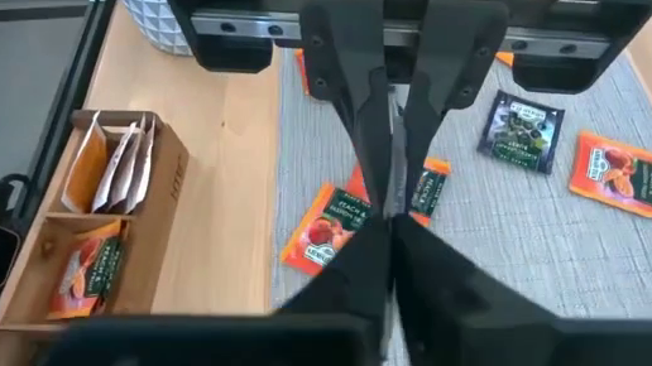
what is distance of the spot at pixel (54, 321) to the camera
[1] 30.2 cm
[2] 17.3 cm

1

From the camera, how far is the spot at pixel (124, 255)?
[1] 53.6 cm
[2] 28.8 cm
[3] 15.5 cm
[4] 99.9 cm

2

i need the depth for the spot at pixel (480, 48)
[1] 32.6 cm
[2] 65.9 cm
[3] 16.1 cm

3

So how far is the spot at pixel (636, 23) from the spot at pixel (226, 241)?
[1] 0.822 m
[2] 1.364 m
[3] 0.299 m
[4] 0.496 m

3

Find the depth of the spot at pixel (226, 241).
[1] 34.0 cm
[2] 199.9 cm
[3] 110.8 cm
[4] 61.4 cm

1

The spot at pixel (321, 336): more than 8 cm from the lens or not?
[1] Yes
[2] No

2

